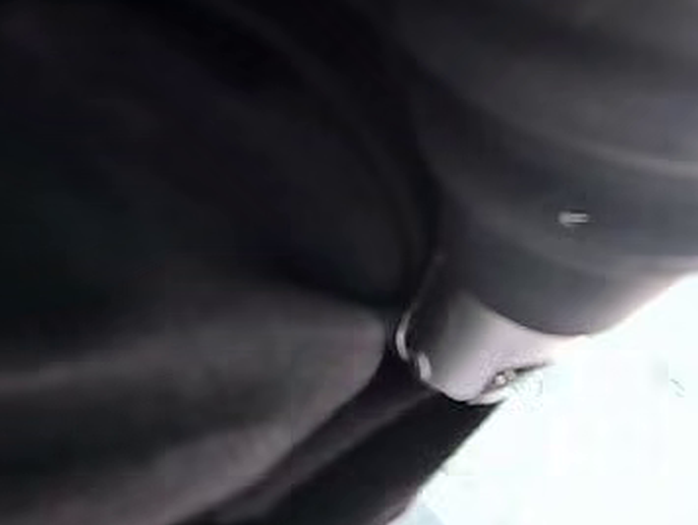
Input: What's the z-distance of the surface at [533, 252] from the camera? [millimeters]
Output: 106
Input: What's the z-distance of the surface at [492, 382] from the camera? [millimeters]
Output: 130
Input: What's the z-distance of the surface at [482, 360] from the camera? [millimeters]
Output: 124
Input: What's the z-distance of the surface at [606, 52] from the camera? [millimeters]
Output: 78
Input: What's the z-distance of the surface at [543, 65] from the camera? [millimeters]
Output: 81
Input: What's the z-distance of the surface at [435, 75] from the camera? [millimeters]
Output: 88
